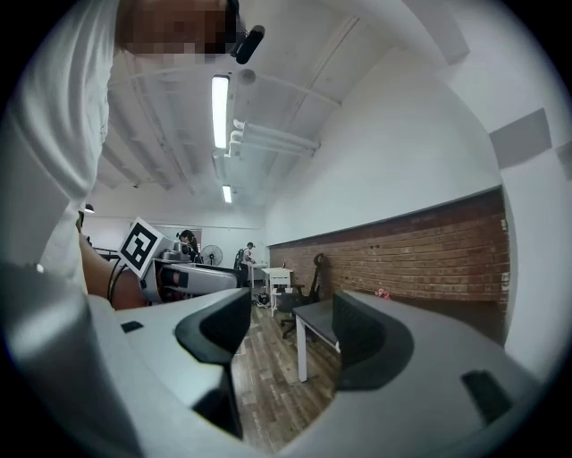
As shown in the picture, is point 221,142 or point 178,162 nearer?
point 221,142

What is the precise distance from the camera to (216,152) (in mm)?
2012

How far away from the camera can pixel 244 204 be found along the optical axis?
5.18 m

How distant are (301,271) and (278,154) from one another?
243.5 centimetres

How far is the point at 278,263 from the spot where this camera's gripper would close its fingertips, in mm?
4094

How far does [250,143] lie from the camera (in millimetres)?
1795

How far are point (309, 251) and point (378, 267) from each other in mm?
1339

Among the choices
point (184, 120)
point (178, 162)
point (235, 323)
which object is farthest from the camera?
point (178, 162)

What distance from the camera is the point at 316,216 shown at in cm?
197.3

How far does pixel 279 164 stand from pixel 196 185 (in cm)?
317.7

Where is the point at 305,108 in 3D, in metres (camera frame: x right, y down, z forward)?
(0.219, -1.667, 1.585)

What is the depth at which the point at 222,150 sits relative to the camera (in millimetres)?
2019

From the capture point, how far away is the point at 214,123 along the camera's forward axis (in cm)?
144.3

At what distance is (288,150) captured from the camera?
203.2 centimetres

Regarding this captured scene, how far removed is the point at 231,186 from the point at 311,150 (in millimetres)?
2355

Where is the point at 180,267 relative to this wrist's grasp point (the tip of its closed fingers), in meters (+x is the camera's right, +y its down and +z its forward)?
(-0.130, 0.002, 0.031)

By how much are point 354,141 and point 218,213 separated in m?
4.96

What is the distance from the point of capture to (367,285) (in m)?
1.22

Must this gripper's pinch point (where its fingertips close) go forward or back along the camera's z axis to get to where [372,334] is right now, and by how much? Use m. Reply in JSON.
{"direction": "back", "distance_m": 0.058}

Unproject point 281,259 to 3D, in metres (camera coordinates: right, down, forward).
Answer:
(-0.227, 1.011, 3.757)

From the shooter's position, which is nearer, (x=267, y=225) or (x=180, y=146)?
(x=180, y=146)

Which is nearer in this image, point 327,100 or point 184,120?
point 327,100

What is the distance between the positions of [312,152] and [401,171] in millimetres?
1560

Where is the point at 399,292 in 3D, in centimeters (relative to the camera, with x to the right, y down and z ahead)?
(94.1, 59.2, 89.9)

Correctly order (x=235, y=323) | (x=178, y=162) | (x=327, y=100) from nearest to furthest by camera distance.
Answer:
1. (x=235, y=323)
2. (x=327, y=100)
3. (x=178, y=162)

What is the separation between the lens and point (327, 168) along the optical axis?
1.75 metres

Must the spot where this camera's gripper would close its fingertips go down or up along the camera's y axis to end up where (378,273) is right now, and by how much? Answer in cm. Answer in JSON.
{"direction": "down", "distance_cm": 42.2}
